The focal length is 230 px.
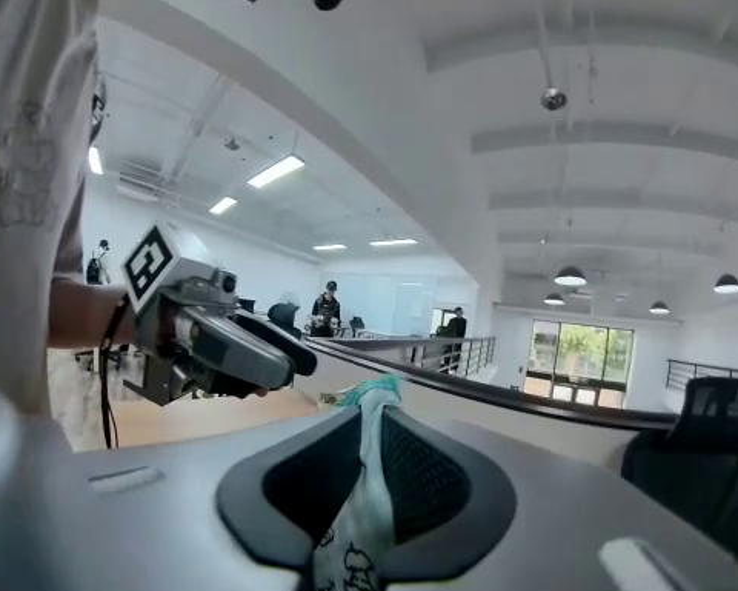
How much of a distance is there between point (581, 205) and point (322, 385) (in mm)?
4632

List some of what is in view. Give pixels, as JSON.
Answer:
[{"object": "pouch", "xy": [354, 560]}]

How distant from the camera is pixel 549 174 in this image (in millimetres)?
2756

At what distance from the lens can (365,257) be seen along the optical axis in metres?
6.571

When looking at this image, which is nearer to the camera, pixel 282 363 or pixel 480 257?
pixel 282 363

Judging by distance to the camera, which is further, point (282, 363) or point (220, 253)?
point (220, 253)

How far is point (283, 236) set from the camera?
6.553 m

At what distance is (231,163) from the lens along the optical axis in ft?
12.353

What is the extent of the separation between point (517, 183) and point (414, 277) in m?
3.167

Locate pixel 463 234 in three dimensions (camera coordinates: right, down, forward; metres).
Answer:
(1.323, -0.857, 3.079)

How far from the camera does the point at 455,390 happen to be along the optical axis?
69.3 cm

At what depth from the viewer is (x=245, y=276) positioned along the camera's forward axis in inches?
237.46

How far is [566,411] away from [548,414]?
59mm

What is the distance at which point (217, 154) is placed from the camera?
3.438m

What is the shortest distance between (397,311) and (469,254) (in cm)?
272.1

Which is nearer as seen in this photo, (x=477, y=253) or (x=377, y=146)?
(x=377, y=146)

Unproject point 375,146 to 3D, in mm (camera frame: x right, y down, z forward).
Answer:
(39, -945, 1343)

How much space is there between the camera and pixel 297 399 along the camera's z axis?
1.023 meters
